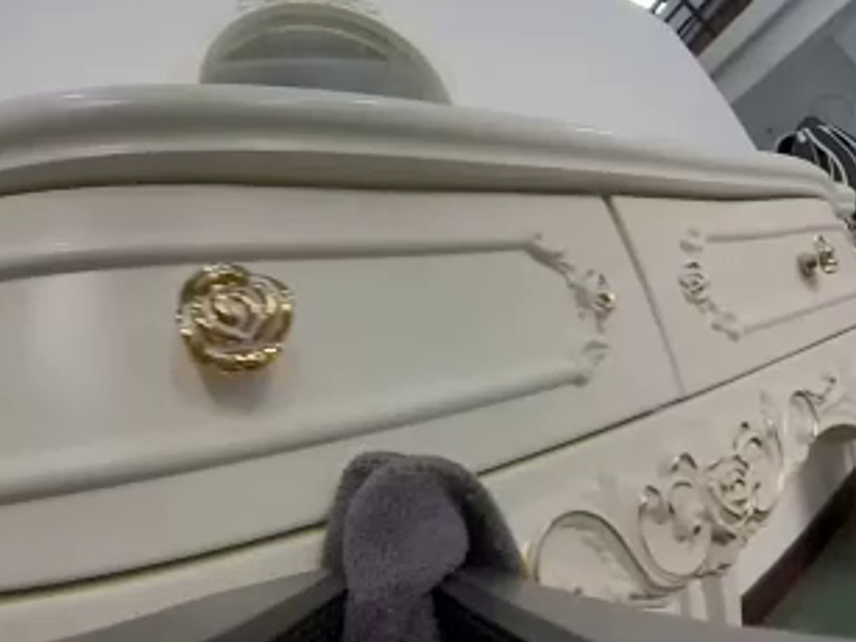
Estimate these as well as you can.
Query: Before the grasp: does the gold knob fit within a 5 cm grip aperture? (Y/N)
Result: Y.
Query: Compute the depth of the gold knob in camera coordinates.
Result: Looks like 10.4 cm.
